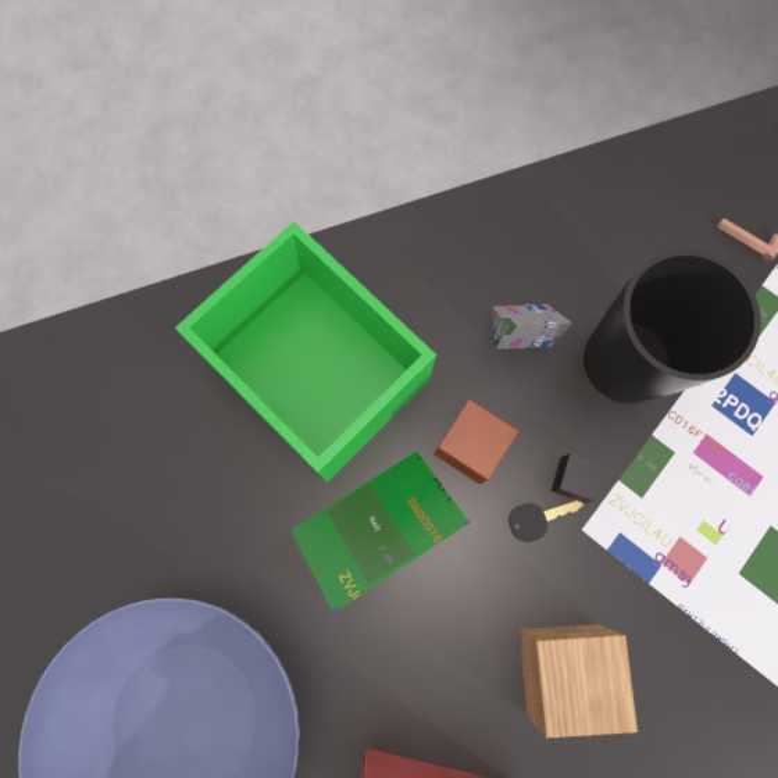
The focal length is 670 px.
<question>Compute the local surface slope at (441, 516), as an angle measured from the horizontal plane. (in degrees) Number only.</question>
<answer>28</answer>
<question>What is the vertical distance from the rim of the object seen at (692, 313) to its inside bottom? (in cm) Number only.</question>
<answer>10</answer>
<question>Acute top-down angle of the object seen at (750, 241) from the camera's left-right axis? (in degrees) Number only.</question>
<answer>34</answer>
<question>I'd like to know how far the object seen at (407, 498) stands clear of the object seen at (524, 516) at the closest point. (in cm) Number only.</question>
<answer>3</answer>
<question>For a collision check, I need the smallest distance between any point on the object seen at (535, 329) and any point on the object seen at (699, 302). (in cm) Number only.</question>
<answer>2</answer>
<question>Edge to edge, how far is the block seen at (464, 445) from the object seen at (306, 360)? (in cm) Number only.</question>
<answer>3</answer>
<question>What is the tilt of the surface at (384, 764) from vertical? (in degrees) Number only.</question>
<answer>0</answer>
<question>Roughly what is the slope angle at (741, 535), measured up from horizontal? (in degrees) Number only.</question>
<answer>0</answer>
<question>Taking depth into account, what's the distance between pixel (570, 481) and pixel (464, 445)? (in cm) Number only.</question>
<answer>7</answer>
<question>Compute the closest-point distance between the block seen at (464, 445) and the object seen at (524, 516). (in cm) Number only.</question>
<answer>3</answer>
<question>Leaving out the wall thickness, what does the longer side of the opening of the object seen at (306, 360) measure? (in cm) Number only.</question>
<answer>11</answer>
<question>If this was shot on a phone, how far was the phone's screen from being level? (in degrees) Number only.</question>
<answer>13</answer>
